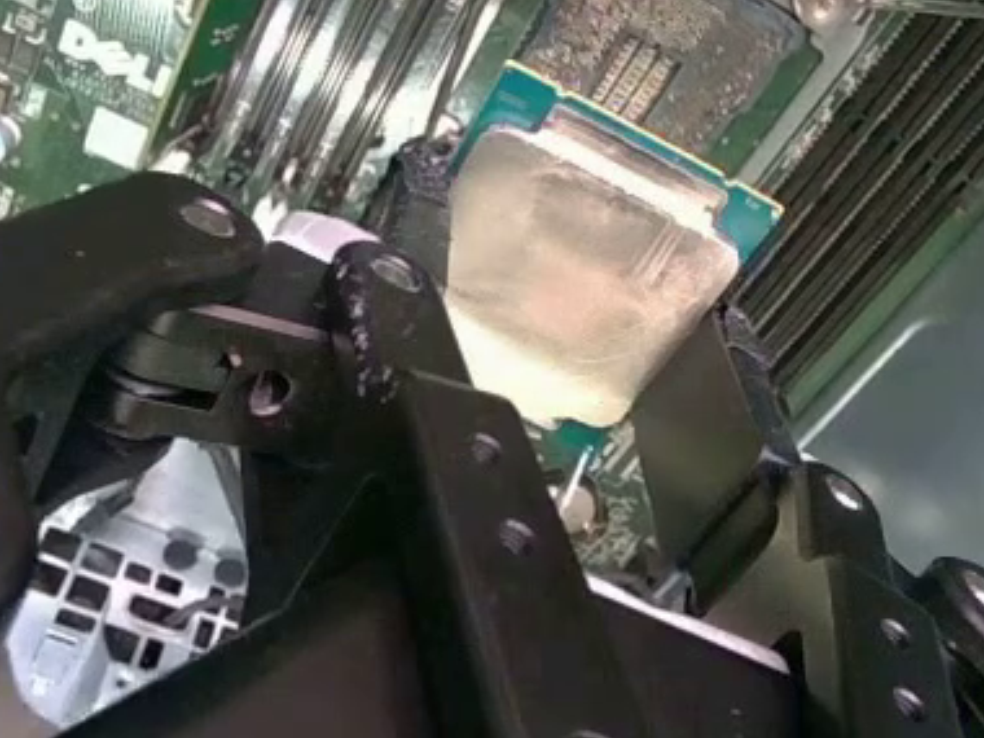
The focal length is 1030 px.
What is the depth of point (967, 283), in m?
0.241
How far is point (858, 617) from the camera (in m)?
0.094
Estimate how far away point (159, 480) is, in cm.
31.4
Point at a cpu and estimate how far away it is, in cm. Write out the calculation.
Pixel: (586, 221)
Edges: (449, 197), (689, 330)
Size in the image = √((689 - 449)² + (330 - 197)²) = 274 px
Real size ≈ 4.1 cm
Depth = focal length · real size / size in the image = 1030 · 4.1 / 274 = 15.4 cm
